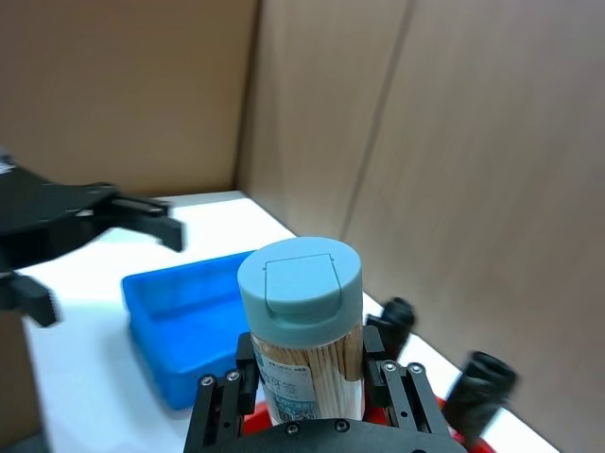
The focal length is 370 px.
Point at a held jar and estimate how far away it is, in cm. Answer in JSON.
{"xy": [302, 322], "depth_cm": 12.0}
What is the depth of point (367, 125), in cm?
63.0
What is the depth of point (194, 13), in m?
0.718
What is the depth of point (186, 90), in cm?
78.3
